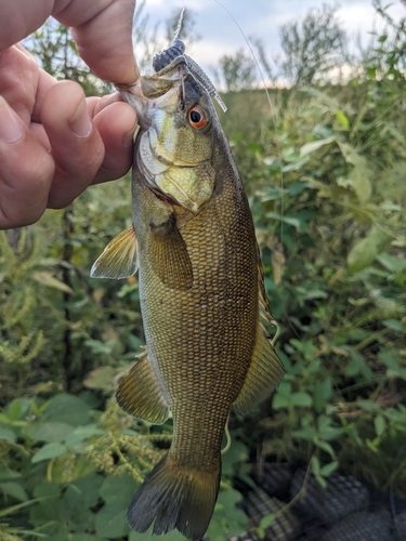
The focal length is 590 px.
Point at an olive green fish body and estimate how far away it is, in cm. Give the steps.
Location: (190, 298)
Edge pixels: (180, 57), (196, 538)
Size in the image = sqrt((196 - 180)**2 + (538 - 57)**2) = 481 px
Real size ~ 21.5 cm
Depth = focal length * real size / size in the image = 590 * 21.5 / 481 = 26.4 cm
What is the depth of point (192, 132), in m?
0.259
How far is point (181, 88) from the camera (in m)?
0.252
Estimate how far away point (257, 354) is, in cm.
27.7
